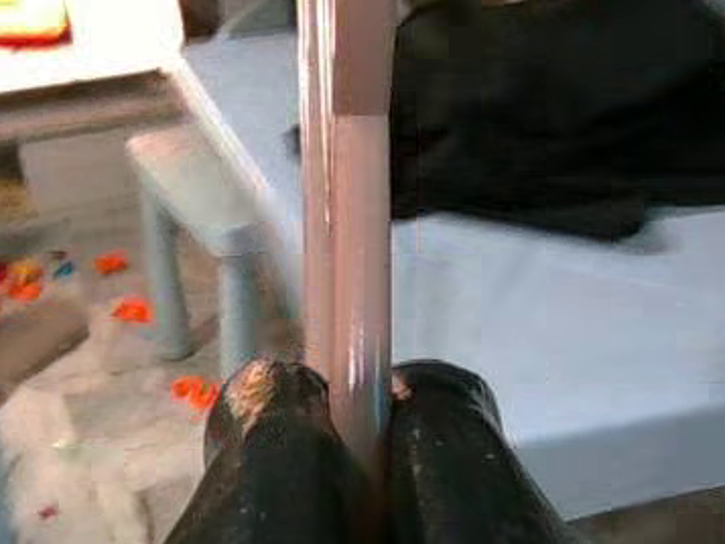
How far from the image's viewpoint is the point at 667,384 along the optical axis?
31.6 cm

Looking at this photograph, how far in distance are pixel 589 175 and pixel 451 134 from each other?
7.6cm

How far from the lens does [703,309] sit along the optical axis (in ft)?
1.21

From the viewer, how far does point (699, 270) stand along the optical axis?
404mm

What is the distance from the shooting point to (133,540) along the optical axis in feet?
3.89

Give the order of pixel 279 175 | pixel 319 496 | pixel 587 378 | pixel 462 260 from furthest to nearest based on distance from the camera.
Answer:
pixel 279 175
pixel 462 260
pixel 587 378
pixel 319 496

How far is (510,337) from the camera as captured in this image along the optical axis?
13.56 inches

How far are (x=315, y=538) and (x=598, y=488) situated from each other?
10.22 inches

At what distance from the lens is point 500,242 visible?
42.7cm

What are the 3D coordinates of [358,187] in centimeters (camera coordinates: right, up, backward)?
(-0.1, 0.8, -8.3)

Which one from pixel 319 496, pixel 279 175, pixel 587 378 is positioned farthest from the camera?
pixel 279 175

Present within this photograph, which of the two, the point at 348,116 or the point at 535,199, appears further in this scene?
the point at 535,199

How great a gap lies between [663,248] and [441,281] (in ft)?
0.38

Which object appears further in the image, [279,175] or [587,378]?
[279,175]

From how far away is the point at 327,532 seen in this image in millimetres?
62

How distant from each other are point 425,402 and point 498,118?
407 mm

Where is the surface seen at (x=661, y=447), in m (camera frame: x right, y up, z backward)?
(0.107, -0.064, -0.303)

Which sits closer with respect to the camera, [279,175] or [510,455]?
[510,455]

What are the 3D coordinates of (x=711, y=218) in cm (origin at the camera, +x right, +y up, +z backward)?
(18.4, 2.7, -45.8)

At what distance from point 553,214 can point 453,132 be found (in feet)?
0.24

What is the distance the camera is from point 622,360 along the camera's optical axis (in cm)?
33.2

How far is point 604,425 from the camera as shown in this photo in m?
0.29

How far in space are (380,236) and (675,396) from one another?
25.6 cm
